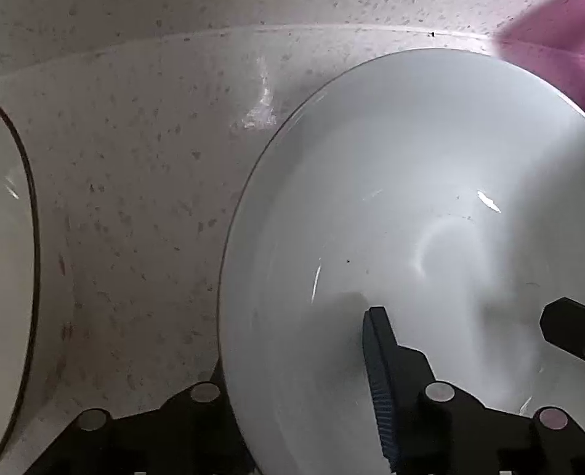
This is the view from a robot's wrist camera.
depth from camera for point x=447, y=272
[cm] 14.6
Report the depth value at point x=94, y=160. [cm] 12.5
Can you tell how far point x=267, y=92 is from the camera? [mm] 142
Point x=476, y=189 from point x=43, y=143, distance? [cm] 18.1
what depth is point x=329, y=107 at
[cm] 11.2
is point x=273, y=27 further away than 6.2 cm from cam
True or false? true
